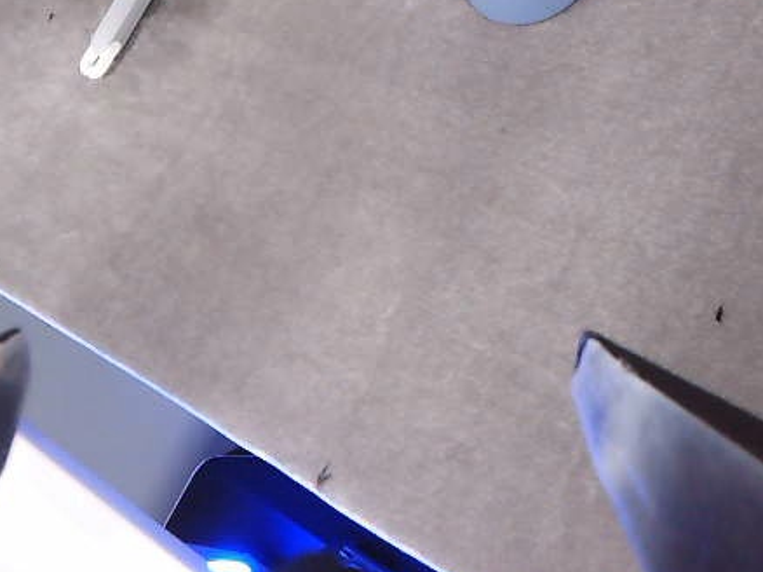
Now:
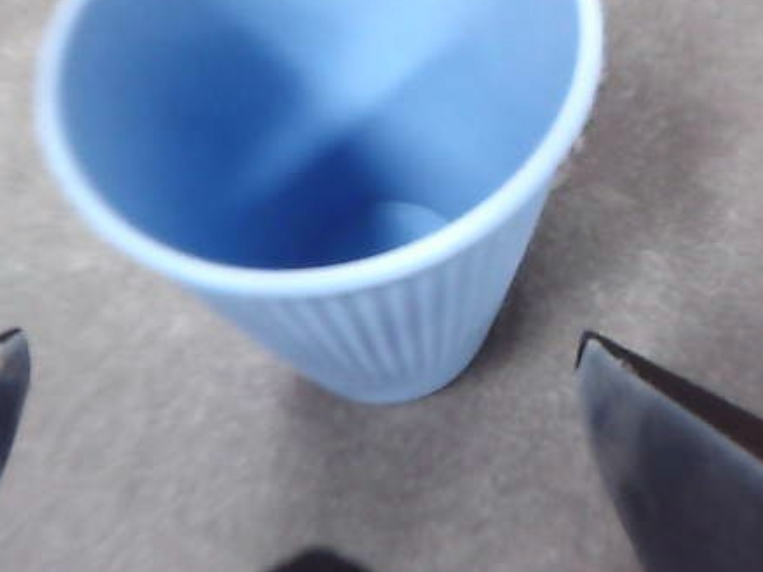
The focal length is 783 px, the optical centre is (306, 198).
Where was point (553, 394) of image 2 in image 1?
[622, 7]
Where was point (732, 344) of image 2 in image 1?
out of view
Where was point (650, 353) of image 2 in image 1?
out of view
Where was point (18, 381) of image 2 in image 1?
on the gripper
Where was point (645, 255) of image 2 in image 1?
out of view
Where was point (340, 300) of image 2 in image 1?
out of view
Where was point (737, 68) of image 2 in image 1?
out of view
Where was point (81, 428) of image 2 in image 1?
[359, 58]
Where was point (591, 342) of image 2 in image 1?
on the gripper
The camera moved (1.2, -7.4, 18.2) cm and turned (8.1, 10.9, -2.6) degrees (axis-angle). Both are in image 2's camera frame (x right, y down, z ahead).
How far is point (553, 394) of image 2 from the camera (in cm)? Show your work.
Same point in image 1: (622, 7)
Lens distortion: small
Without the rotation = (622, 7) rotated by (-8.1, -10.9, 2.6) degrees = (459, 139)
Shift in y = 139 - 394 = -255 px
Pixels from centre = 139 - 198 = -59 px
Depth = (focal length × move down - pixels from centre × move ahead) / shift = (783 × (-7.4) - (-59) × 18.2) / (-255) = (-5794.2 - (-1073.8)) / (-255) = -4720.4 / (-255) = 18.5 cm
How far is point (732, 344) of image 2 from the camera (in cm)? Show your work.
Same point in image 1: out of view, so can't triangulate
Depth by eye ≈ 18.4 cm
